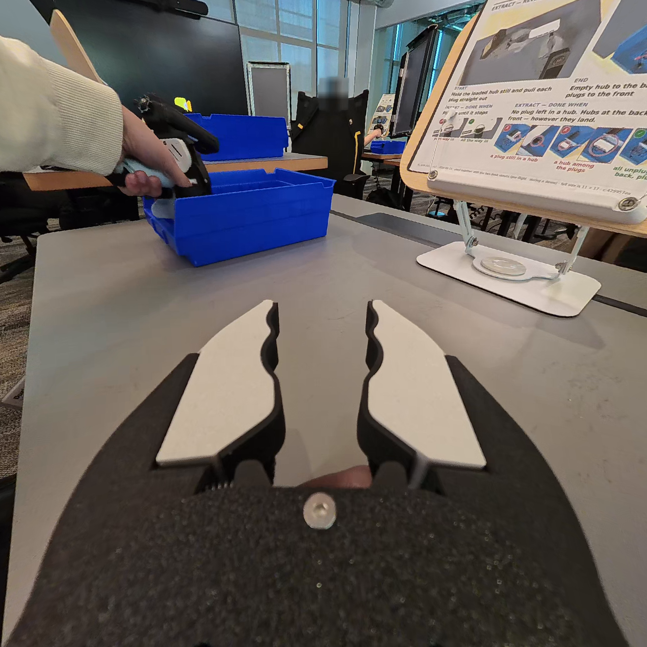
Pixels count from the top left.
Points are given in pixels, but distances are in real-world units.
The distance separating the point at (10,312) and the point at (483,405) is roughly 2.4 meters.
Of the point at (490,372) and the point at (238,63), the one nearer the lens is the point at (490,372).
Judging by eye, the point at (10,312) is 1.6 meters from the camera.
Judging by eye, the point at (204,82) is 3.2 meters from the camera.
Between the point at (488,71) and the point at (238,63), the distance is 4.3 meters.
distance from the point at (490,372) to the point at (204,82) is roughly 4.4 meters
